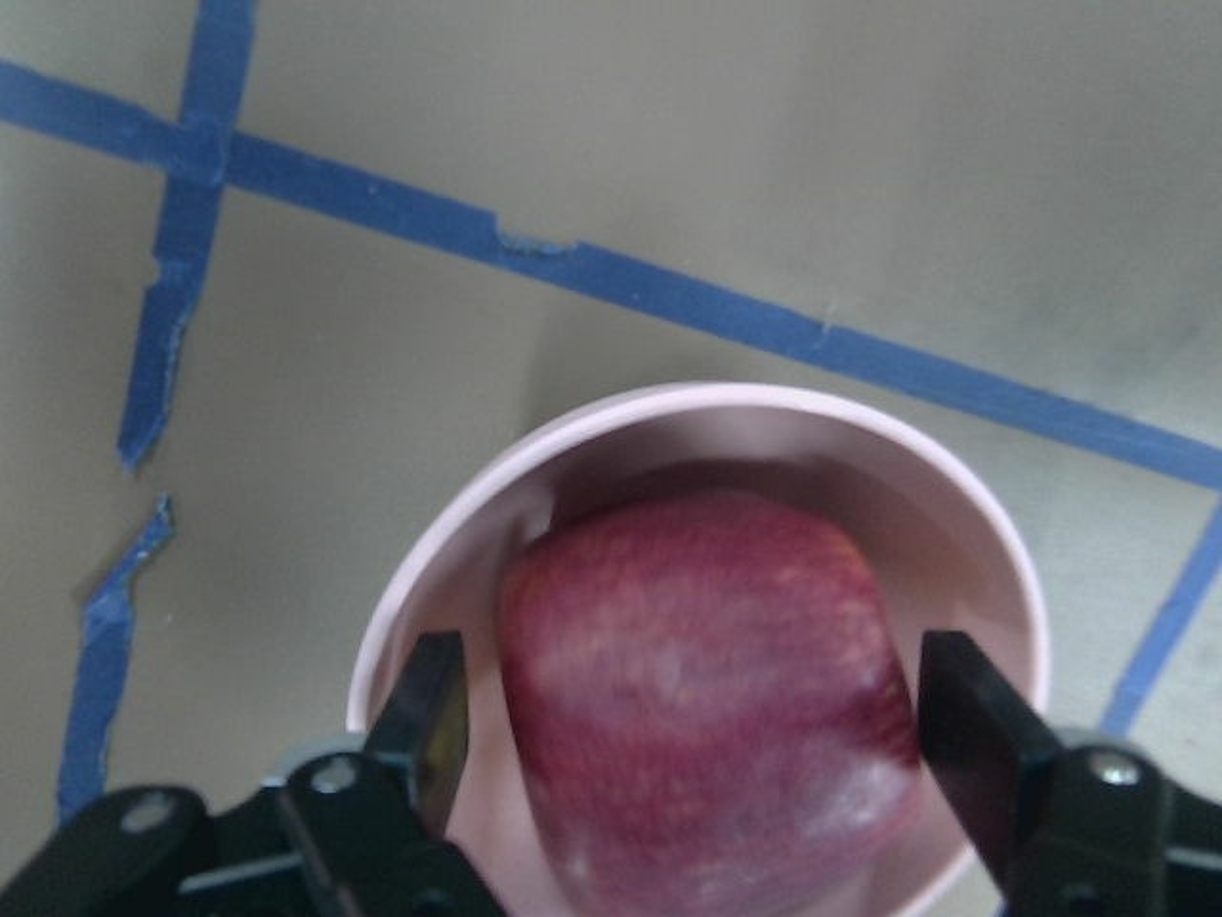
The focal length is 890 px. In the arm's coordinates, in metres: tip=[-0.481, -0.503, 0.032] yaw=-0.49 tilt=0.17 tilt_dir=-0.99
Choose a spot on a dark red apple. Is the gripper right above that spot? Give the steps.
Dark red apple: pixel (707, 692)
Spot straight below the gripper: (690, 672)
Error right in the picture: about 0.000 m
Error up in the picture: about 0.004 m
Picture right, in the arm's axes = (cos(yaw), sin(yaw)) = (cos(-0.49), sin(-0.49)) = (0.882, -0.471)
Picture up, in the arm's axes = (-sin(yaw), cos(yaw)) = (0.471, 0.882)
Move = error right * picture right + error up * picture up = 0.000 * (0.882, -0.471) + 0.004 * (0.471, 0.882) = (0.002, 0.004) m
New position = tip + move = (-0.481, -0.503) + (0.002, 0.004) = (-0.479, -0.499) m
Length of the move = sqrt(0.002^2 + 0.004^2) = 0.004 m
Lined up (within 0.02 m)? 0.004 < 0.02, so yes
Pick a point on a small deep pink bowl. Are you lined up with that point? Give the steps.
Small deep pink bowl: pixel (944, 549)
Spot straight below the gripper: (690, 672)
Error right in the picture: about 0.062 m
Error up in the picture: about 0.006 m
Picture right, in the arm's axes = (cos(yaw), sin(yaw)) = (cos(-0.49), sin(-0.49)) = (0.882, -0.471)
Picture up, in the arm's axes = (-sin(yaw), cos(yaw)) = (0.471, 0.882)
Move = error right * picture right + error up * picture up = 0.062 * (0.882, -0.471) + 0.006 * (0.471, 0.882) = (0.058, -0.024) m
New position = tip + move = (-0.481, -0.503) + (0.058, -0.024) = (-0.423, -0.527) m
Length of the move = sqrt(0.058^2 + (-0.024)^2) = 0.063 m
Lined up (within 0.02 m)? 0.063 >= 0.02, so no
